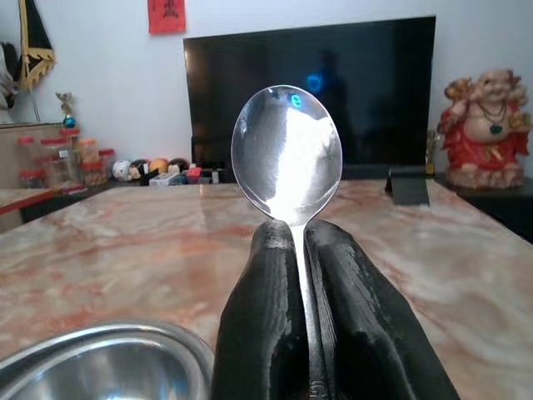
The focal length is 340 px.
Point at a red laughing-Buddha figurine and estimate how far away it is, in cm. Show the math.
Pixel: (485, 125)
Edge pixels: (479, 77), (490, 188)
Span in the image = √((490 - 479)² + (188 - 77)²) = 112 px
Real span ≈ 45.1 cm
Distance = focal length × real span / span in the image = 340 × 45.1 / 112 = 136.9 cm
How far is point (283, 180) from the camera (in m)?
0.121
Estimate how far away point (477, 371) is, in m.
0.252
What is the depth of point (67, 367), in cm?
22.1
